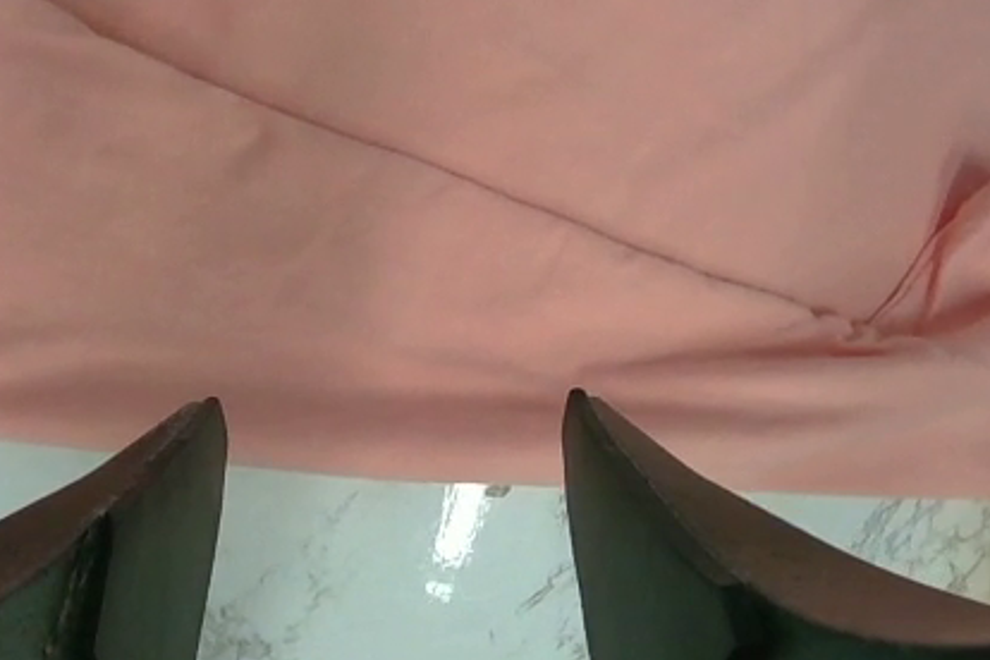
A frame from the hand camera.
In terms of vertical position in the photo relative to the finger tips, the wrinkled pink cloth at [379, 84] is further up.
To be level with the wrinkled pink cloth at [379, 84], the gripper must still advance 15.4 centimeters.
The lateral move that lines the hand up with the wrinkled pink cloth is 0.4 centimeters left.
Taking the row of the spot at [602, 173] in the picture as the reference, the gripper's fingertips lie below it.
